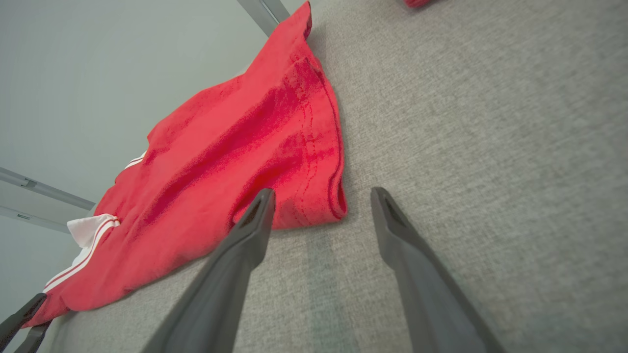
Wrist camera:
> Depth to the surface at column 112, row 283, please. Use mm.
About 198 mm.
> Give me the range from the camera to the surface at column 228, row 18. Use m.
Looks like 0.504 m.
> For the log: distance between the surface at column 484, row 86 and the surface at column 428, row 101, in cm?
I'd say 2.2 cm.
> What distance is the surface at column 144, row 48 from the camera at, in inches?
Its depth is about 20.4 in.
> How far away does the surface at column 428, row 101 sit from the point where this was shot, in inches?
The camera is 4.4 in from the surface at column 428, row 101.
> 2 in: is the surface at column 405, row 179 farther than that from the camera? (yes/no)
Yes
